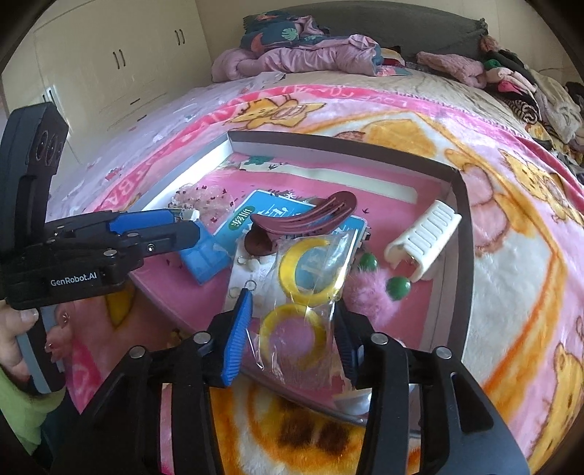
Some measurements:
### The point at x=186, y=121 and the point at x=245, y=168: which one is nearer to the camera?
The point at x=245, y=168

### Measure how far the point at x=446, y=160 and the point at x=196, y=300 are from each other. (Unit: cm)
34.6 cm

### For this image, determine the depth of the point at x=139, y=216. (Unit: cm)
15.7 cm

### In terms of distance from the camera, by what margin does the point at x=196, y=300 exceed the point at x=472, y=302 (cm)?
6.9 cm

